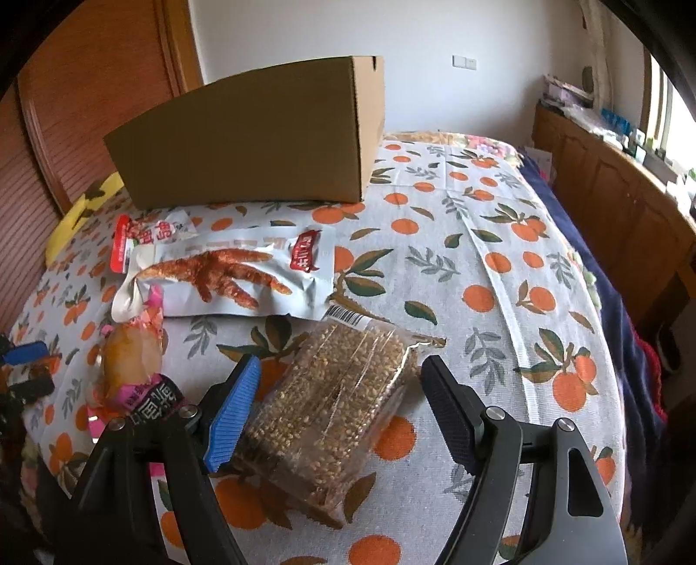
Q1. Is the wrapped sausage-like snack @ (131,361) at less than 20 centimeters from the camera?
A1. yes

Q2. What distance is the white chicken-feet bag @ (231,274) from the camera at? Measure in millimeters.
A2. about 151 millimeters

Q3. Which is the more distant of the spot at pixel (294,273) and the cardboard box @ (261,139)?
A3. the cardboard box @ (261,139)

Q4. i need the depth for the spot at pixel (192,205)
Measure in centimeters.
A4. about 25.3 centimeters

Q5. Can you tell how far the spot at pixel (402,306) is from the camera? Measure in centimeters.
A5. about 14.5 centimeters

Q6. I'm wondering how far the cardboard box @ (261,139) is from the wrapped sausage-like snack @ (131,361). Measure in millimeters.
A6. about 179 millimeters

